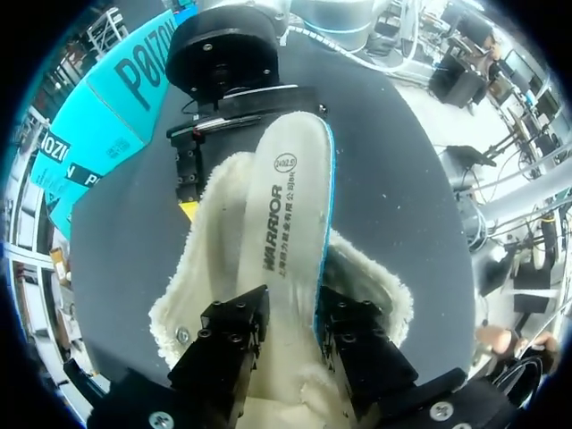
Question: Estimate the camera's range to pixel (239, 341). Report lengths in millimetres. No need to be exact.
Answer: 61

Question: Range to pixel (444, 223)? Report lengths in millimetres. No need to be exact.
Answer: 159

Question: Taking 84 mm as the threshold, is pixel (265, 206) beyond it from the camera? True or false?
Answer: True

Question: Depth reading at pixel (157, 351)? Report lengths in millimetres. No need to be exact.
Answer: 137

